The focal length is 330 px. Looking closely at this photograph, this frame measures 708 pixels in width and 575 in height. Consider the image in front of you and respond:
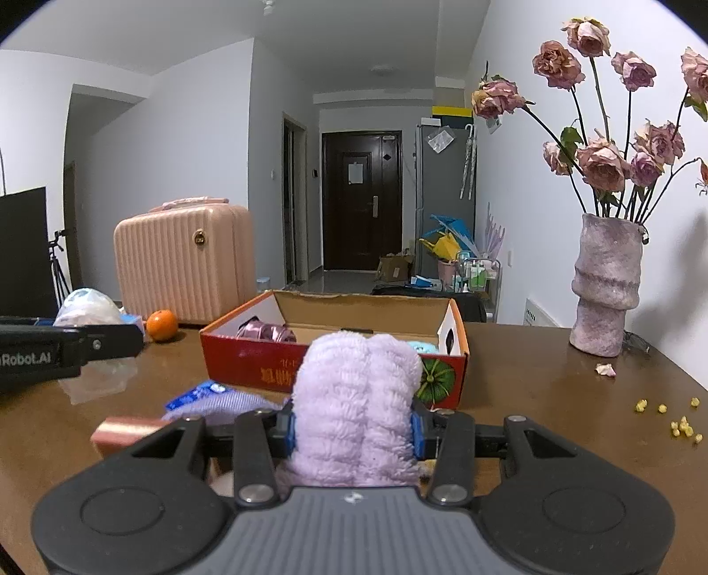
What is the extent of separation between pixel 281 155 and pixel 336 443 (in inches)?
144.88

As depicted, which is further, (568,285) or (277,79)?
(277,79)

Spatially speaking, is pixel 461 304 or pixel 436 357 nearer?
pixel 436 357

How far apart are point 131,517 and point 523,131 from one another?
1859 millimetres

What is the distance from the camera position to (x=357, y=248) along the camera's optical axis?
4849 mm

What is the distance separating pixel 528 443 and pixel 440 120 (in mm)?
3195

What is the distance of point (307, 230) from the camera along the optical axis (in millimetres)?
4140

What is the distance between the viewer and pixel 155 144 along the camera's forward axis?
8.314 ft

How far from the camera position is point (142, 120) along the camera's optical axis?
97.03 inches

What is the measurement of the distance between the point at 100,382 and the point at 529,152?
1.729 m

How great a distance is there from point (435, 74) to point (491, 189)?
1.993 m

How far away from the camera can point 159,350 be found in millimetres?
504

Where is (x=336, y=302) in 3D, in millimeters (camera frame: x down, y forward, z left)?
(-30, 575, 32)

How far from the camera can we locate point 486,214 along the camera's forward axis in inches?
92.10

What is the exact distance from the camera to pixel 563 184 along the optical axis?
3.191 feet

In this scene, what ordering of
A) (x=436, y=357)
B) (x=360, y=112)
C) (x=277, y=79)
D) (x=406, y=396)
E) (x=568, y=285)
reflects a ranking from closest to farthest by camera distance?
(x=406, y=396), (x=436, y=357), (x=568, y=285), (x=277, y=79), (x=360, y=112)

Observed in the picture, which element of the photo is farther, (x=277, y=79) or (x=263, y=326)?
(x=277, y=79)

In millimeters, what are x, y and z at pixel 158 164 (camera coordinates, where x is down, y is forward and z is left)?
(-1551, 2604, 1966)

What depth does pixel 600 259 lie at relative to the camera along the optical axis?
419 millimetres

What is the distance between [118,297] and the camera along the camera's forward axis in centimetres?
318.4

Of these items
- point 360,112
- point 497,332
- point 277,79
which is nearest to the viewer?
point 497,332

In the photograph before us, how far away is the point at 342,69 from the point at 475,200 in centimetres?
226.8

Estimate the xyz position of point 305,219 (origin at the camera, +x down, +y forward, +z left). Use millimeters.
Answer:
(-1265, 3996, 624)
